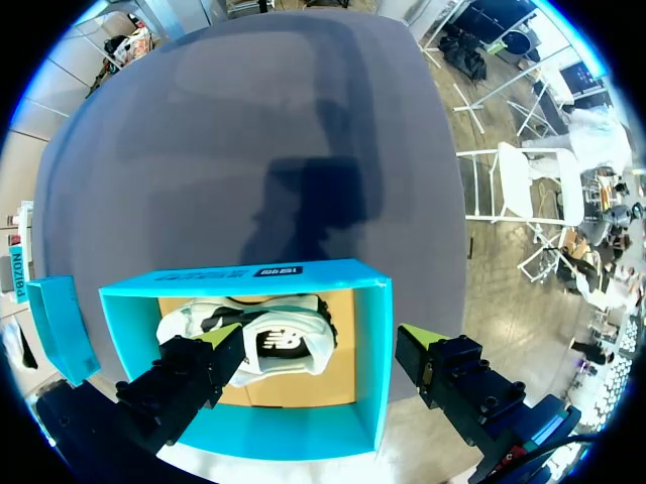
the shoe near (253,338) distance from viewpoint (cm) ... 23
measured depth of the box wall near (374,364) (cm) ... 23
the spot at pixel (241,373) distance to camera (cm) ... 22
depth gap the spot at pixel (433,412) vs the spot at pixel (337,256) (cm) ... 96
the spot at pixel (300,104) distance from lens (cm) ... 31
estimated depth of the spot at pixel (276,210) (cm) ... 32
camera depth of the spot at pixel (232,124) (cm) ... 30
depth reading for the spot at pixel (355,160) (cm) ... 32
